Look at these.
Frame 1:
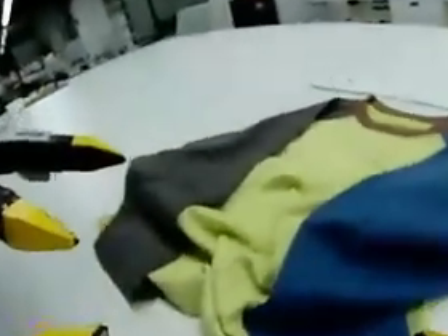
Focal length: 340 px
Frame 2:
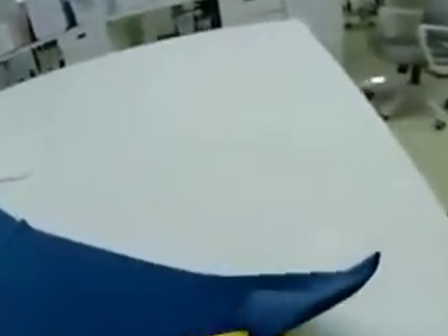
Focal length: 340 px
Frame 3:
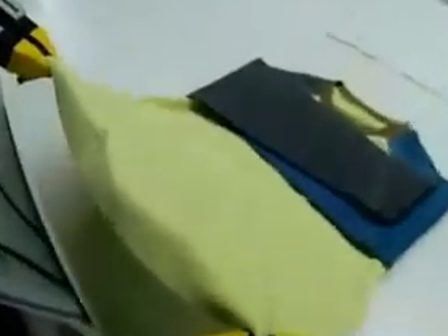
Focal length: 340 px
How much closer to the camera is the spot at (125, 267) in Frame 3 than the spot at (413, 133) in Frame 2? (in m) 1.347m.
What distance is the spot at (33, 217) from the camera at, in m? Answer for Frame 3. 0.342m.
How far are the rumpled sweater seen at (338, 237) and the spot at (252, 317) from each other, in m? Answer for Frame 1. 0.065m.
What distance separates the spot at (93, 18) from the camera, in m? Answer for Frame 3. 0.714m.
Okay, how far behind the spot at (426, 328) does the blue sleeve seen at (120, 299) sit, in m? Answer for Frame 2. 0.063m.
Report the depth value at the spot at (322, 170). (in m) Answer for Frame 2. 0.302m.
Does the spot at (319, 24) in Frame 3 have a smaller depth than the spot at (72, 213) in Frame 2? No.
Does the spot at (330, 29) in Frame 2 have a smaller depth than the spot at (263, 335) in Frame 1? No.
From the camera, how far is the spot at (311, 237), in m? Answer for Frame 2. 0.239m.
